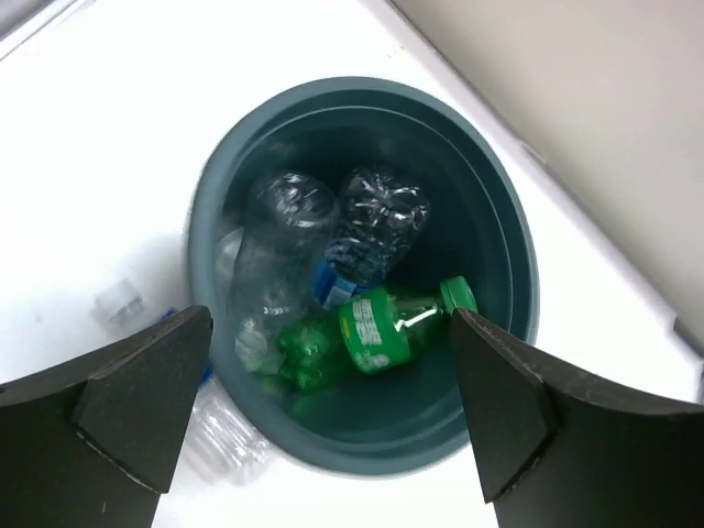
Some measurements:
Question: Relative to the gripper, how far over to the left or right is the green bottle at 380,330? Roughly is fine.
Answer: My estimate is 0.03 m to the right.

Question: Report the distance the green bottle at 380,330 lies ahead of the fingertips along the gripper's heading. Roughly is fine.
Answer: Roughly 0.08 m.

